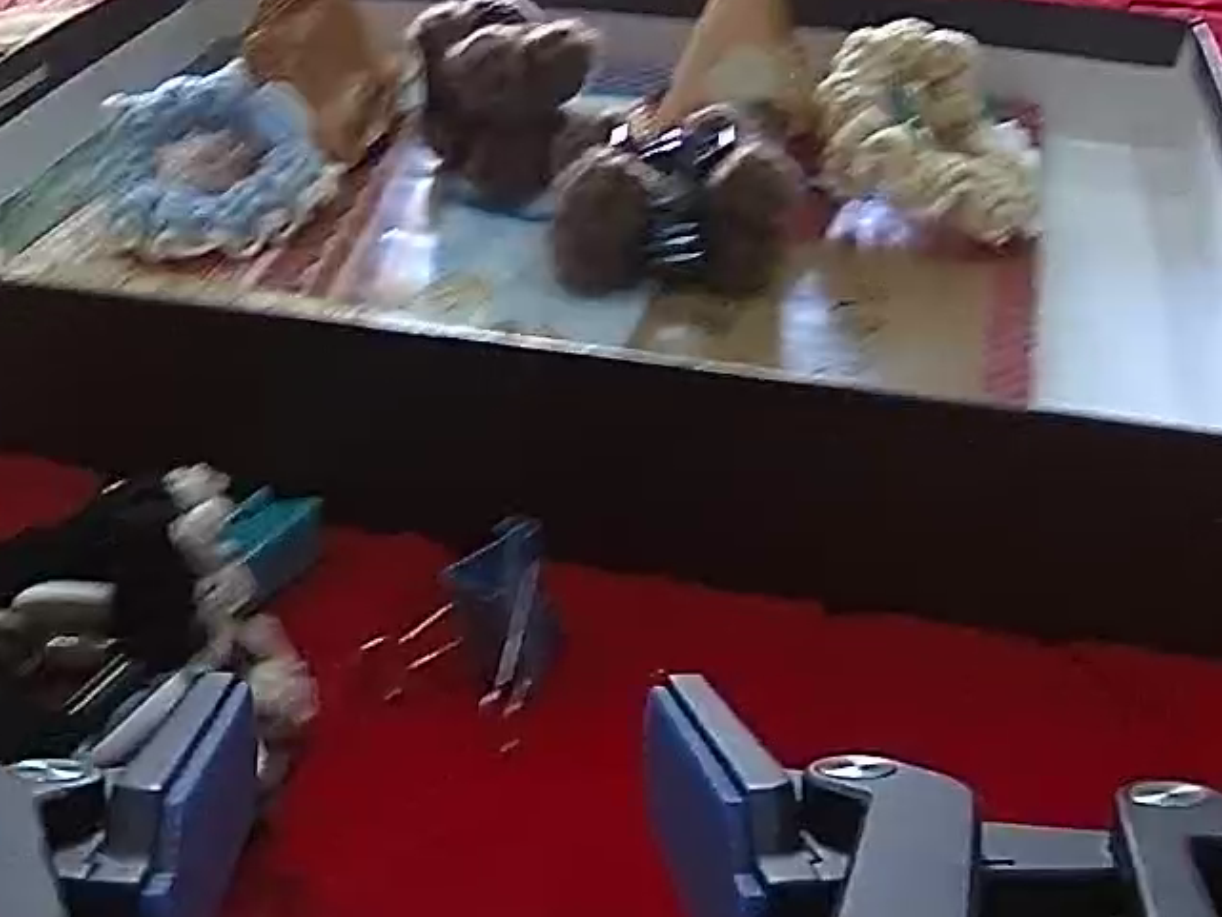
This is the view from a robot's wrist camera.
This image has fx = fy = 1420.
How wide does the hand have to open to take the blue scrunchie near [168, 222]? Round it. Write numbers in words.
Five centimetres
Do you think the black shallow box near [1152, 496] or the blue scrunchie near [168, 222] is closer to the camera?
The black shallow box
